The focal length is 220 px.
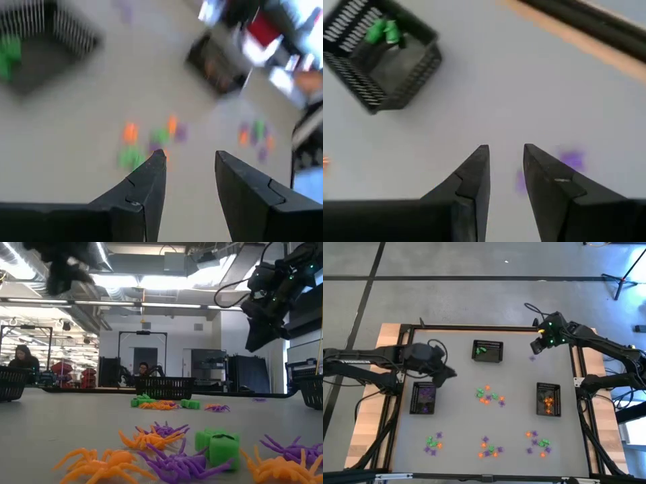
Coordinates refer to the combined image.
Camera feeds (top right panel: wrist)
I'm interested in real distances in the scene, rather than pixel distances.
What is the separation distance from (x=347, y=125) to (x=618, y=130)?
1.090 feet

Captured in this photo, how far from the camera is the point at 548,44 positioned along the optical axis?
0.252 meters

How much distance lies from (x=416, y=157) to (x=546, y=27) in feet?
0.723

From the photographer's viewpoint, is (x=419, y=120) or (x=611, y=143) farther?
(x=419, y=120)

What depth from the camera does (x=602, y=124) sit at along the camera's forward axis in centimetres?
22.1

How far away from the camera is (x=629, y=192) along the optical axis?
0.203 metres

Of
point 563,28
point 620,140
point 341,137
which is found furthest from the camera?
point 341,137

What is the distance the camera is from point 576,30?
9.76 inches

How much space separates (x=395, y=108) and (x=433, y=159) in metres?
0.076

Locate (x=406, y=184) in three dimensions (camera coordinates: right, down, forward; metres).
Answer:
(-0.093, 0.076, 0.260)

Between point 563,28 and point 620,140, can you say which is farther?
point 563,28

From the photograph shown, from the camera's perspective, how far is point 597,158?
0.215m

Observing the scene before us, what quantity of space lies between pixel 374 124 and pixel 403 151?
0.061 meters

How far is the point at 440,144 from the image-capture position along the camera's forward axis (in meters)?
0.260

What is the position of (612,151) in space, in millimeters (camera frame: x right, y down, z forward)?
(125, 30, 213)

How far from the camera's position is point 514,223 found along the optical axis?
0.222 metres

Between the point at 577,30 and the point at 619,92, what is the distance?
84mm

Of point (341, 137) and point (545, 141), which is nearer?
point (545, 141)

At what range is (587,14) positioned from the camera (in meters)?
0.245

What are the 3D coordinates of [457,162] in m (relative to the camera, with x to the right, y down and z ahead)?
(-0.031, 0.047, 0.250)

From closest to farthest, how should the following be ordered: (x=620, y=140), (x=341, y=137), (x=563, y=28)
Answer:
(x=620, y=140)
(x=563, y=28)
(x=341, y=137)

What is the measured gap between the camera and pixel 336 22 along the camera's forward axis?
0.278m

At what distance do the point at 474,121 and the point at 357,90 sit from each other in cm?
13.5
